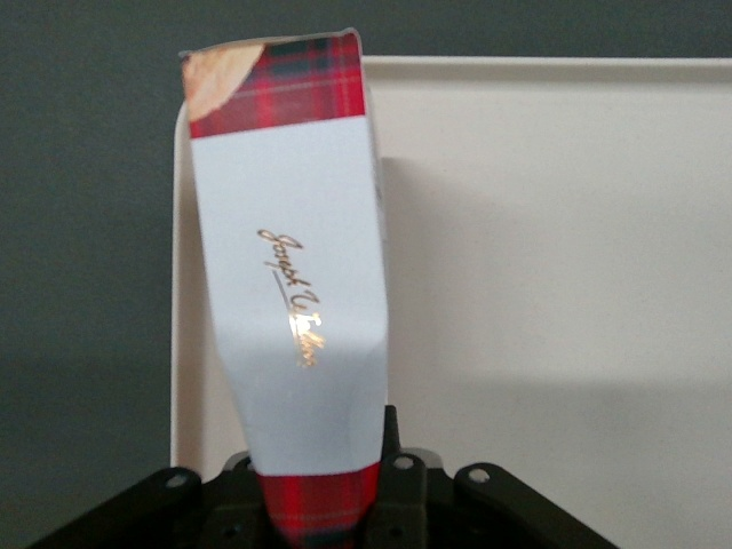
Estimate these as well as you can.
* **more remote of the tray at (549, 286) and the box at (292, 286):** tray
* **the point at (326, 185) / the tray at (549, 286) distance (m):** 0.138
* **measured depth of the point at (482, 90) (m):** 0.193
